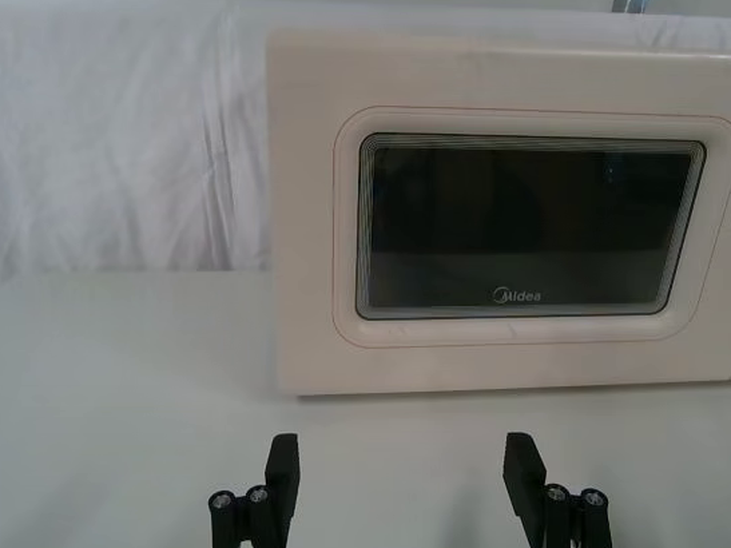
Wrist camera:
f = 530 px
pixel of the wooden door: not in this picture
